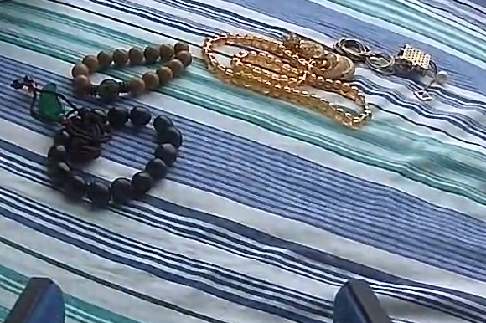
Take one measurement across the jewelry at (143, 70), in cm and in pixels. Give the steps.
Actual span ~ 7.8 cm
Edges: (72, 79), (187, 65)
Apparent span = sqrt((187 - 72)**2 + (79 - 65)**2) = 116 px
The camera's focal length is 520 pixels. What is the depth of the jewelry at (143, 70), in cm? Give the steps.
Depth = focal length * actual span / apparent span = 520 * 7.8 / 116 = 35.0 cm
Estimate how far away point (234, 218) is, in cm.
27.6
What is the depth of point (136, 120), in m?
0.31
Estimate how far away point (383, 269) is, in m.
0.27
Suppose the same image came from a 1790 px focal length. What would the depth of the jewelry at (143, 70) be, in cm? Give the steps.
Depth = focal length * actual span / apparent span = 1790 * 7.8 / 116 = 120.4 cm
